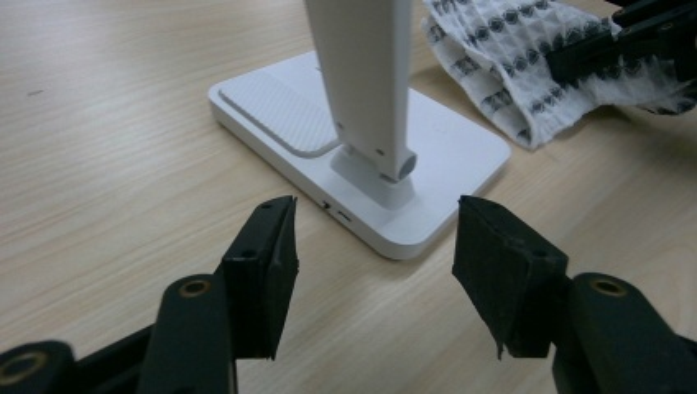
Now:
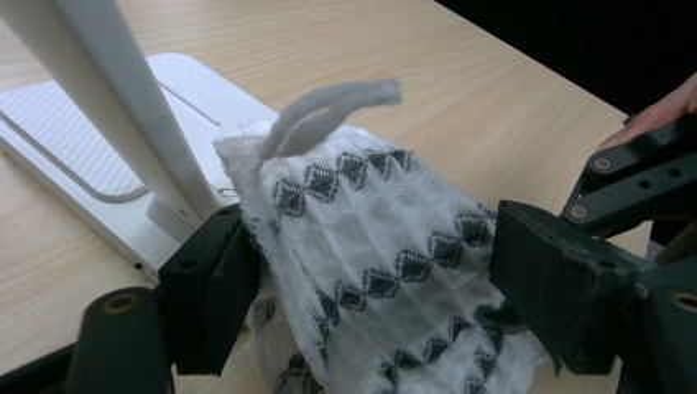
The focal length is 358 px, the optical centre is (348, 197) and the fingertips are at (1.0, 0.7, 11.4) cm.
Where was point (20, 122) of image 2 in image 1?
[237, 100]
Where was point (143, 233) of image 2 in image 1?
[330, 180]
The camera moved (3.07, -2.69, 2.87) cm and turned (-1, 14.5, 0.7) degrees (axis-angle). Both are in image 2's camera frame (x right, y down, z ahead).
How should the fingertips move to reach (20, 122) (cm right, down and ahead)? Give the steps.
In image 1: (237, 100)
Lens distortion: small
Corrected for the turn = (237, 100) rotated by (1, -14.5, -0.7) degrees = (124, 83)
Parallax in x = 124 - 20 = 104 px
Pixels from centre = 124 - 348 = -224 px
Depth = (focal length * move right - pixels from centre * move ahead) / parallax = (358 * 3.07 - (-224) * 2.87) / 104 = (1099.06 - (-642.88)) / 104 = 1741.94 / 104 = 16.7 cm
Right of the camera ≈ -15.5 cm
Down from the camera ≈ -3.5 cm
Offset = (right, down, depth) - fingertips = (-15.5, -3.5, 16.7) - (1.0, 0.7, 11.4) = (-16.5, -4.2, 5.3) cm
Between the fingers? no
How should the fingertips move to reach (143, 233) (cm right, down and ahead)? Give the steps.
In image 1: (330, 180)
Lens distortion: small
Corrected for the turn = (330, 180) rotated by (1, -14.5, -0.7) degrees = (236, 174)
Parallax in x = 236 - 143 = 93 px
Pixels from centre = 236 - 348 = -112 px
Depth = (focal length * move right - pixels from centre * move ahead) / parallax = (358 * 3.07 - (-112) * 2.87) / 93 = (1099.06 - (-321.44)) / 93 = 1420.5 / 93 = 15.3 cm
Right of the camera = (x - centre x) * depth / focal length = (143 - 348) * 15.3 / 358 = -8.8 cm
Down from the camera = (y - centre y) * depth / focal length = (233 - 197) * 15.3 / 358 = 1.5 cm
Offset = (right, down, depth) - fingertips = (-8.8, 1.5, 15.3) - (1.0, 0.7, 11.4) = (-9.8, 0.8, 3.9) cm
Between the fingers? no
